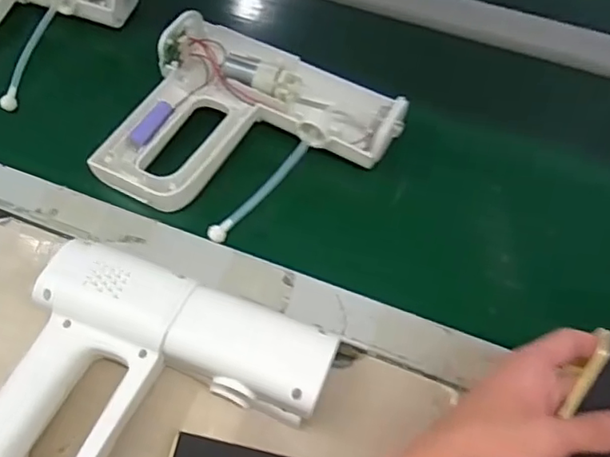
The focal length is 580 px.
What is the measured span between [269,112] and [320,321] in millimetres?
194

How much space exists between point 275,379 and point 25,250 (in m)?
0.23

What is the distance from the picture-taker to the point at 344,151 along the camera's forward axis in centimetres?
51.2

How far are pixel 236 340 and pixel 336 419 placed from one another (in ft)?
0.33

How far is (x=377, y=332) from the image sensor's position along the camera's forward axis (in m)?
0.45

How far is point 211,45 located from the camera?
0.54 meters

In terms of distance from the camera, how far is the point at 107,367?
376 millimetres

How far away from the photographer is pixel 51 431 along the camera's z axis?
35.7cm

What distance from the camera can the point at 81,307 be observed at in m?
0.39

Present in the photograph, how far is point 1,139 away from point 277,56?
0.26 meters

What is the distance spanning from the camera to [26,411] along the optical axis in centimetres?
34.7

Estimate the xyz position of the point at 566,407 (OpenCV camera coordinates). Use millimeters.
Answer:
(155, 111, 366)

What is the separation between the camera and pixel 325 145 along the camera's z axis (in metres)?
0.51

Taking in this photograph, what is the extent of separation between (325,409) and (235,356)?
89mm

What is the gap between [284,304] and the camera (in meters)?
0.45

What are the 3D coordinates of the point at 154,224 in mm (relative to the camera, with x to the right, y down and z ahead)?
(-124, -2, 466)

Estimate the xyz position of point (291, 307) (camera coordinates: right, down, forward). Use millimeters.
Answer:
(-12, 63, 450)
